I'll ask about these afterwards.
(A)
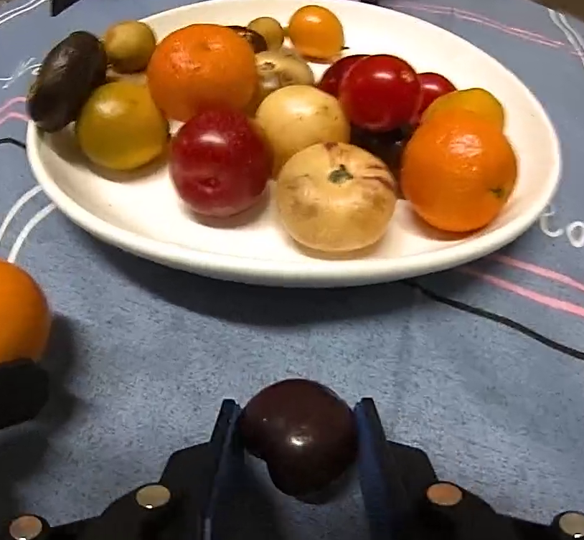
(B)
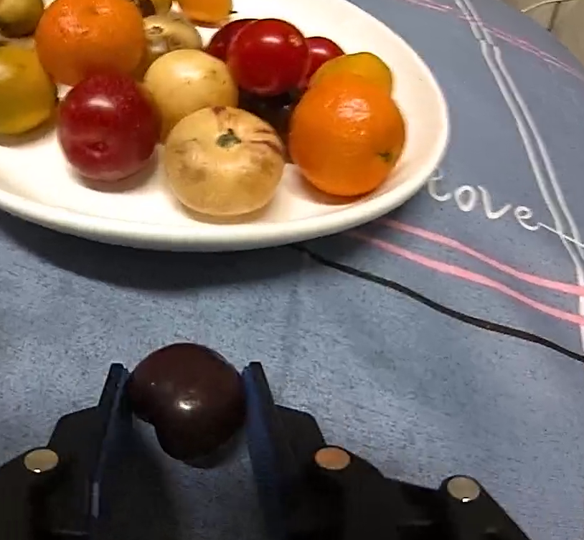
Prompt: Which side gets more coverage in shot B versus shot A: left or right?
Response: Right

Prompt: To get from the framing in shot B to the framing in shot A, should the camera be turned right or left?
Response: Left

